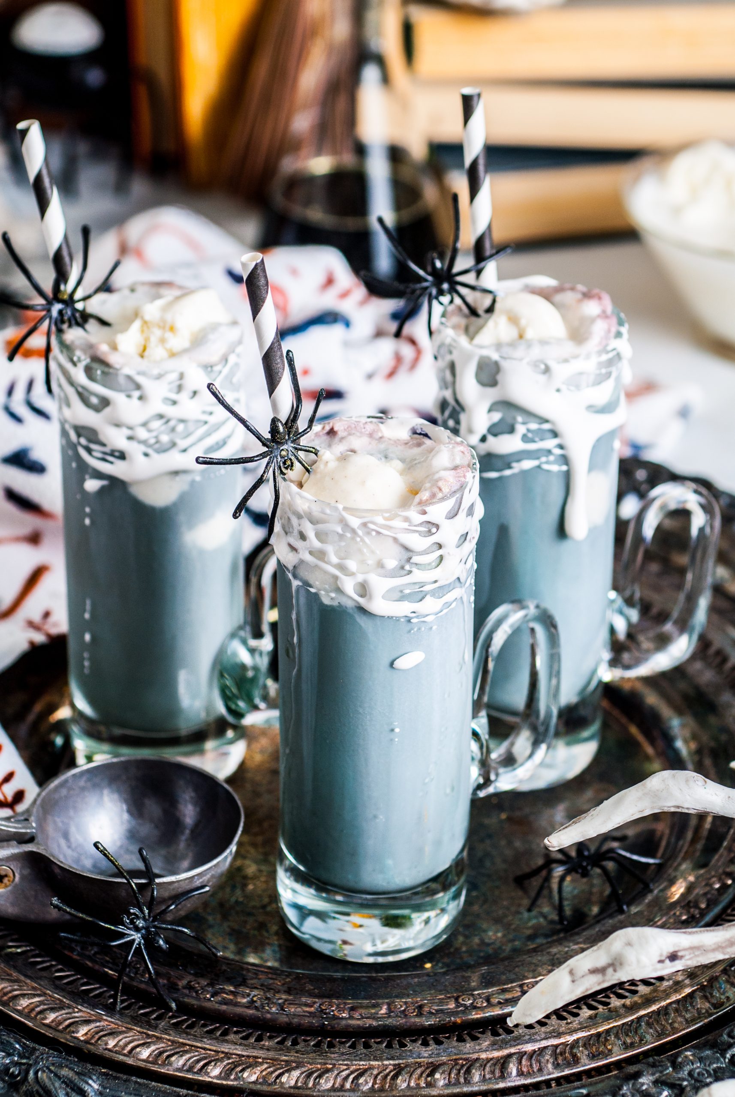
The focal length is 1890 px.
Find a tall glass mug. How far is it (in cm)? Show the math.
Pixel: (387, 689)
Opposite edges: (378, 961), (396, 421)
Span in pixels = sqrt((396 - 378)^2 + (961 - 421)^2) = 540 px
Real span: about 14.2 cm
Distance = focal length * real span / span in pixels = 1890 * 14.2 / 540 = 49.7 cm
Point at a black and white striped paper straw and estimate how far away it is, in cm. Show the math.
Pixel: (477, 180)
Opposite edges: (471, 88), (488, 285)
Span in pixels = sqrt((488 - 471)^2 + (285 - 88)^2) = 198 px
Real span: about 5.9 cm
Distance = focal length * real span / span in pixels = 1890 * 5.9 / 198 = 56.3 cm
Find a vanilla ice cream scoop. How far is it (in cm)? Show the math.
Pixel: (171, 324)
Opposite edges: (118, 349), (221, 302)
Span in pixels = sqrt((221 - 118)^2 + (349 - 302)^2) = 113 px
Real span: about 3.2 cm
Distance = focal length * real span / span in pixels = 1890 * 3.2 / 113 = 53.5 cm
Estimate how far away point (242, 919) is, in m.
0.535
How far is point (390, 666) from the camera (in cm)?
48.7
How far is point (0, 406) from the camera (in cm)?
66.9
